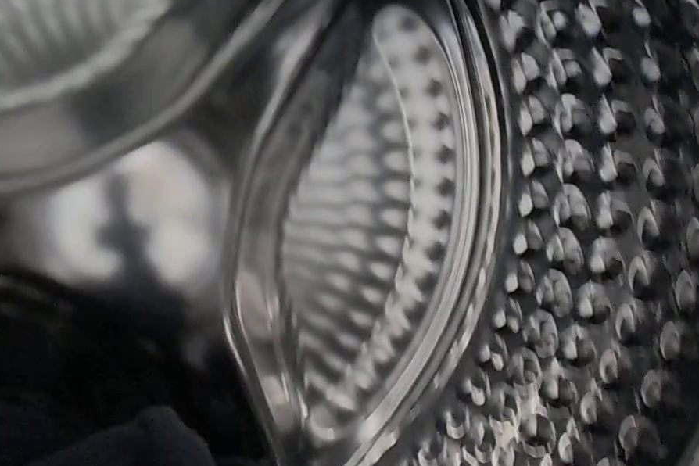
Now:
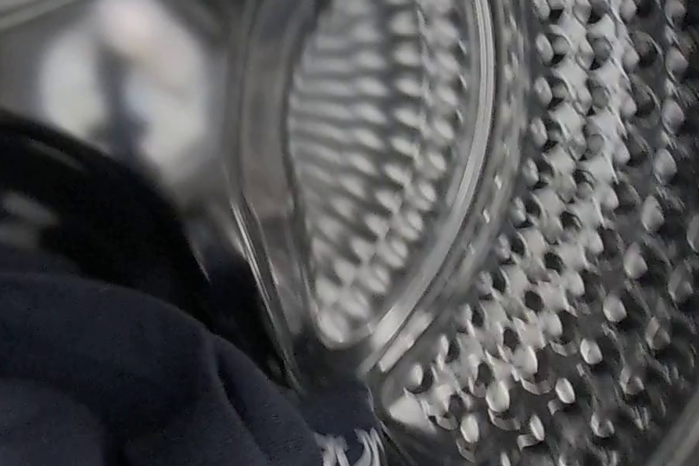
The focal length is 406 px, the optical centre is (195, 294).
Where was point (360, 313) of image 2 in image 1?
[349, 412]
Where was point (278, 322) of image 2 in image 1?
[269, 427]
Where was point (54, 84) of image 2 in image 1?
[66, 238]
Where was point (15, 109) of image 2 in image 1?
[29, 263]
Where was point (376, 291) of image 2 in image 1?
[364, 390]
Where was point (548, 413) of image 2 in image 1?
out of view
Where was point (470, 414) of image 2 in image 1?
out of view
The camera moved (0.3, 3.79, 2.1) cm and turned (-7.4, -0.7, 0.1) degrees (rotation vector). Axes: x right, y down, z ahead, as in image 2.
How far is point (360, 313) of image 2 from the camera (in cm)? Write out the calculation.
Match in image 1: (349, 412)
Lens distortion: too large to triangulate
Depth ≈ 28.2 cm
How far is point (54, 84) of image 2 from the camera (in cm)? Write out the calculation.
Match in image 1: (66, 238)
Lens distortion: too large to triangulate
Depth ≈ 14.8 cm
